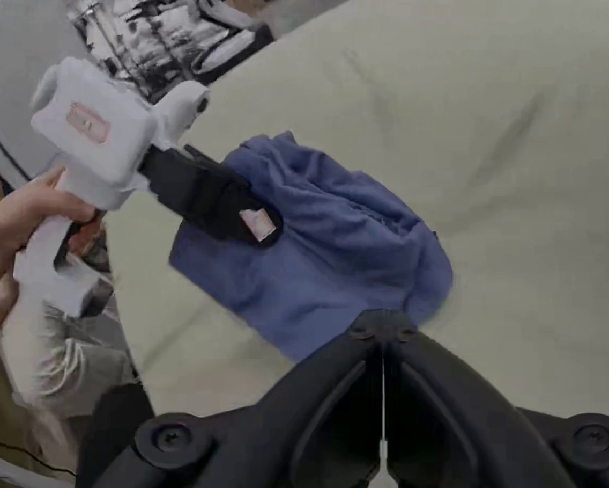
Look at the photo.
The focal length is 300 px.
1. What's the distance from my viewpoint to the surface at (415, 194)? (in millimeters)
Around 315 millimetres
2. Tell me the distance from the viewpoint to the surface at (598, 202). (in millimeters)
Around 199 millimetres
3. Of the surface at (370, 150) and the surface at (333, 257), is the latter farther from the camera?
Nope
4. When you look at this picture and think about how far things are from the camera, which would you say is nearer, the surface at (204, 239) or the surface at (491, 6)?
The surface at (204, 239)
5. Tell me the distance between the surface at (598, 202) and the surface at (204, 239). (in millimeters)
Around 375 millimetres
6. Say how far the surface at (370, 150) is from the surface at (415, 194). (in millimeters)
Around 107 millimetres
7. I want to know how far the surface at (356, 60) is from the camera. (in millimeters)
Around 572 millimetres
